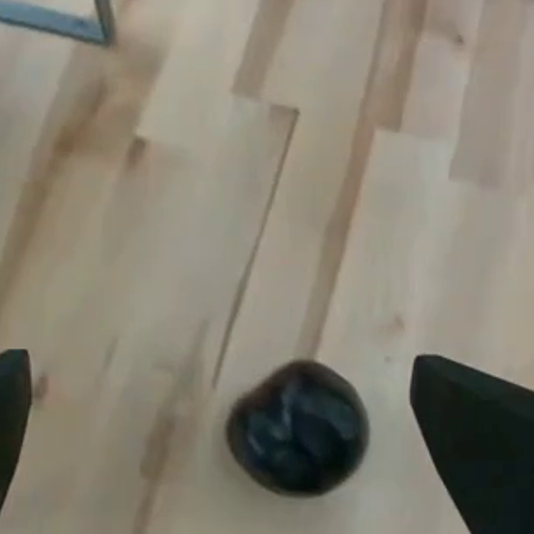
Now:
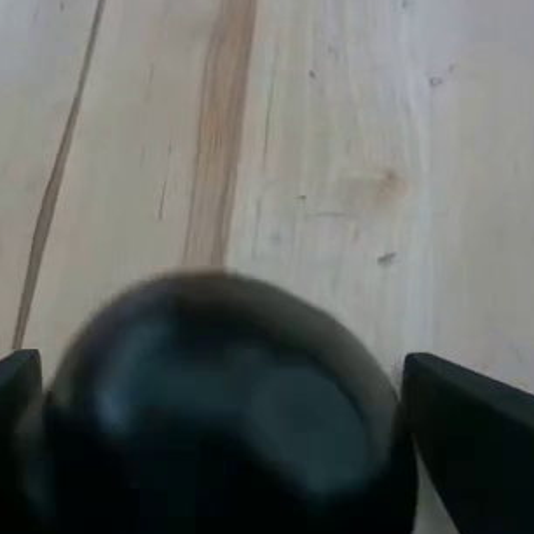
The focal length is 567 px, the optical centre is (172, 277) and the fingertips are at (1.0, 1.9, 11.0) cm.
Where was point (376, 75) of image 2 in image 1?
[401, 269]
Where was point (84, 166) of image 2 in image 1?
[259, 281]
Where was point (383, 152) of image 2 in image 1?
[398, 308]
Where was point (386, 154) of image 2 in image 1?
[399, 309]
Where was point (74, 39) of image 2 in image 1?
[257, 210]
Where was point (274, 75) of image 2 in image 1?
[356, 256]
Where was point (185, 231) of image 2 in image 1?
[304, 323]
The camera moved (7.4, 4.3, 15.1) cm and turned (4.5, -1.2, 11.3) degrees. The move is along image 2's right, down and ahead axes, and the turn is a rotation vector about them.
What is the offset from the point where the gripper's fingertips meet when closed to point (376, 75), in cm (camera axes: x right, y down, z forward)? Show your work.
Match in image 1: (401, 269)
Lens distortion: small
With the camera's turn undone = (401, 269) rotated by (-4.5, 1.2, -11.3) degrees = (413, 267)
Shift in y = 267 - 75 = 192 px
Pixels from centre = 267 - 277 = -10 px
Depth = (focal length · move down - pixels from centre · move ahead) / shift = (567 · 4.3 - (-10) · 15.1) / 192 = (2438.1 - (-151)) / 192 = 2589.1 / 192 = 13.5 cm
Right of the camera = (x - centre x) · depth / focal length = (376 - 172) · 13.5 / 567 = 4.9 cm
Down from the camera = (y - centre y) · depth / focal length = (75 - 277) · 13.5 / 567 = -4.8 cm
Offset = (right, down, depth) - fingertips = (4.9, -4.8, 13.5) - (1.0, 1.9, 11.0) = (3.9, -6.7, 2.5) cm
Is that point where the fingertips would close? no
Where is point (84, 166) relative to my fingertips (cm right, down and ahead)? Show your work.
Match in image 1: (259, 281)
Lens distortion: small
With the camera's turn undone = (259, 281) rotated by (-4.5, 1.2, -11.3) degrees = (275, 307)
Shift in x = 275 - 84 = 191 px
Pixels from centre = 275 - 172 = 103 px
Depth = (focal length · move right - pixels from centre · move ahead) / shift = (567 · 7.4 - 103 · 15.1) / 191 = (4195.8 - 1555.3) / 191 = 2640.5 / 191 = 13.8 cm
Right of the camera = (x - centre x) · depth / focal length = (84 - 172) · 13.8 / 567 = -2.1 cm
Down from the camera = (y - centre y) · depth / focal length = (166 - 277) · 13.8 / 567 = -2.7 cm
Offset = (right, down, depth) - fingertips = (-2.1, -2.7, 13.8) - (1.0, 1.9, 11.0) = (-3.1, -4.6, 2.8) cm
Is that point where the fingertips would close? no
